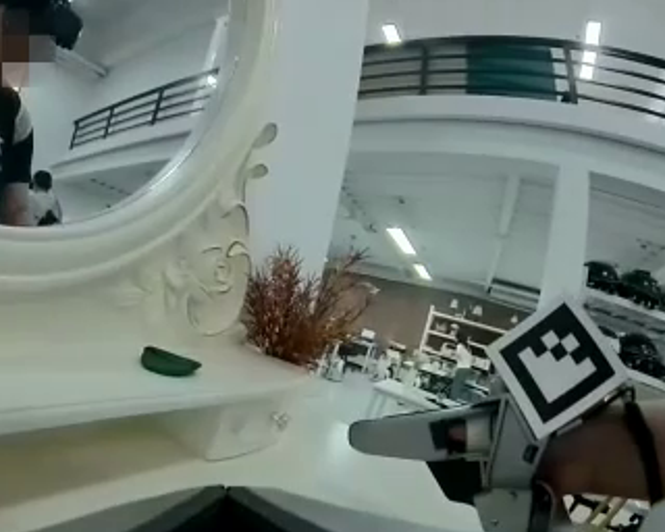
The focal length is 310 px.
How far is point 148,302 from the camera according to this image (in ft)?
0.915

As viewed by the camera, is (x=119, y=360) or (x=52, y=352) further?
(x=119, y=360)

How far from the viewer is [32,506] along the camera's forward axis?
10.0cm

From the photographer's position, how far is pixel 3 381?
4.20 inches

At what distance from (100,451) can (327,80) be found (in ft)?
2.406

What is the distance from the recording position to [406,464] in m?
0.418

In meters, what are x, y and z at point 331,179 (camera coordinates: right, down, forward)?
(0.002, -0.191, 0.722)

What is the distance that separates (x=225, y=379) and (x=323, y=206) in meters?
0.489

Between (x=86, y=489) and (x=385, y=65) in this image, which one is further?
(x=385, y=65)

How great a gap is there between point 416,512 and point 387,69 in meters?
3.459

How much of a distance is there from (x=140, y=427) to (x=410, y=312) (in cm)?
494.6

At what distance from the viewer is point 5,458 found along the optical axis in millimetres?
119

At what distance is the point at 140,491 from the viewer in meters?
0.169

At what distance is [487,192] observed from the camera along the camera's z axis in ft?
10.169

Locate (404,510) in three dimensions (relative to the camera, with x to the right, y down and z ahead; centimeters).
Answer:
(9.5, 25.0, 28.6)

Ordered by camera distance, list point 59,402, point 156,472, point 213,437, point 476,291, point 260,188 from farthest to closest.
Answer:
point 476,291
point 260,188
point 213,437
point 156,472
point 59,402

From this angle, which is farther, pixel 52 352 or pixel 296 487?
pixel 296 487

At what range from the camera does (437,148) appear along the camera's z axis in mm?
2545

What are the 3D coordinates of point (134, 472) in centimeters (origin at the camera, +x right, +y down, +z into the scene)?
(-15.5, 17.1, 18.6)

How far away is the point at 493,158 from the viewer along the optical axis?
2435 millimetres

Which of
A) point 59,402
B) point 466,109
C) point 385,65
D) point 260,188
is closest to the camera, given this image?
point 59,402

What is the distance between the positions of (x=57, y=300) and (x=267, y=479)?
260mm

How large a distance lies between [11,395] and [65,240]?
0.129 meters
